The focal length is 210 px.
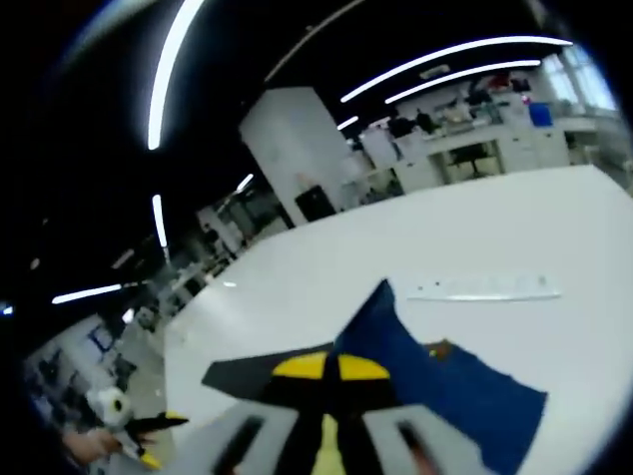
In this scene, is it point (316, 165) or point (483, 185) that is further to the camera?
point (316, 165)

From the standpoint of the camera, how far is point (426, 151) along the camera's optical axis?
6.149 ft

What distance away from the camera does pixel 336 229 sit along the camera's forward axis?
0.97 metres

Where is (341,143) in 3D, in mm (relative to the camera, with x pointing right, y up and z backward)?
(384, 1500, -3066)

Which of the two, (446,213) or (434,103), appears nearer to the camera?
(446,213)

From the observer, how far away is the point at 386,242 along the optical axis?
59.0 centimetres

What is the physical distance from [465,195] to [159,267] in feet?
19.80

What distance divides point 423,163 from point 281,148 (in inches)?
74.28

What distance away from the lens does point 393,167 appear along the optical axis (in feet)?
6.83

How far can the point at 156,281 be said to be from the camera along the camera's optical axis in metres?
4.21

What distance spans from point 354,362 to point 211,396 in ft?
1.56

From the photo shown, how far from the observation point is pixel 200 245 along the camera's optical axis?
16.825 feet

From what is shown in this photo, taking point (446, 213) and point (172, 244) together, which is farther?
point (172, 244)

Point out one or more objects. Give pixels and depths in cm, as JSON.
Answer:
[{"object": "grey sleeve", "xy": [253, 373], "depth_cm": 36.0}, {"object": "white strip", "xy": [482, 288], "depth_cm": 25.8}]

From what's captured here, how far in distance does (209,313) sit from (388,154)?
221.6 centimetres

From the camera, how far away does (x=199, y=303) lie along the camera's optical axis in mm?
1136

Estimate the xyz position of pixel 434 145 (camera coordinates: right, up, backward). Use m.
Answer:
(1.338, 1.105, -1.980)

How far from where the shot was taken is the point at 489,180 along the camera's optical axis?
1.882 ft
